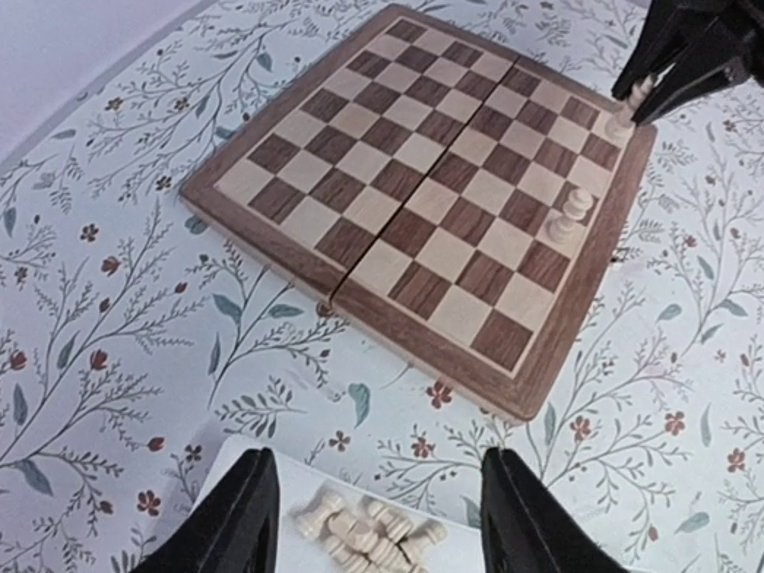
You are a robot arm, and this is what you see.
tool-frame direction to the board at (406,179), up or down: down
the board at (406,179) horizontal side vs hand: right
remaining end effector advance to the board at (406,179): 26.8cm
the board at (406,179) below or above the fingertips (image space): above
